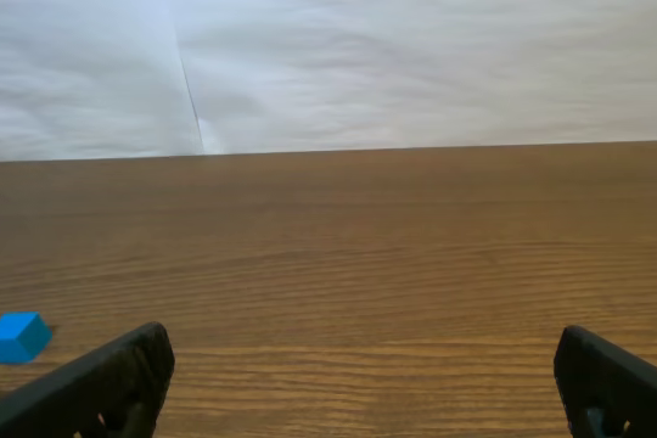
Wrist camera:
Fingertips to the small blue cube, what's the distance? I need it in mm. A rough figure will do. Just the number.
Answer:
331
